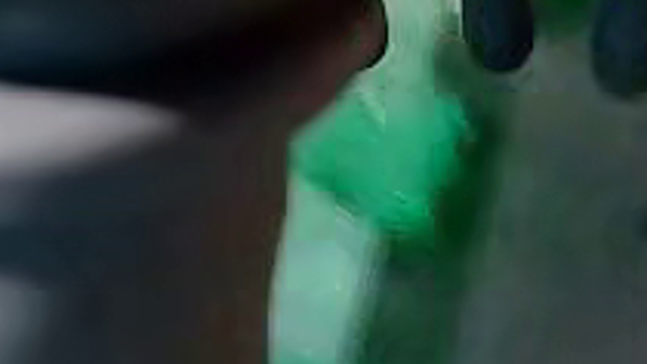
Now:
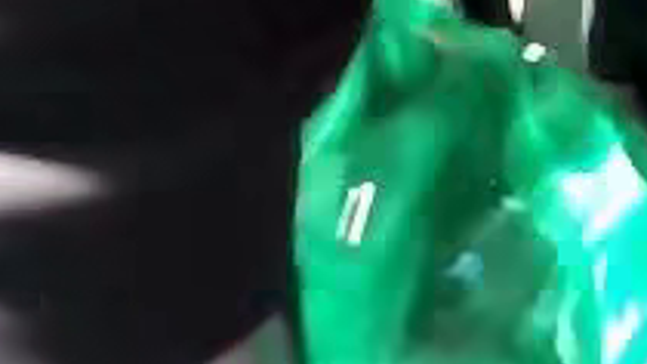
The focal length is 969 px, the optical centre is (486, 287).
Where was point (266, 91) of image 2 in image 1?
on the gripper
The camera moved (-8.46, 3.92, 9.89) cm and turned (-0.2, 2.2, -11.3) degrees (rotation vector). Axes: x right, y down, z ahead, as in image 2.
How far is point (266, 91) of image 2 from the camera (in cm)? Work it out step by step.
Match in image 1: it moves with the camera, so can't triangulate
Depth ≈ 5.9 cm
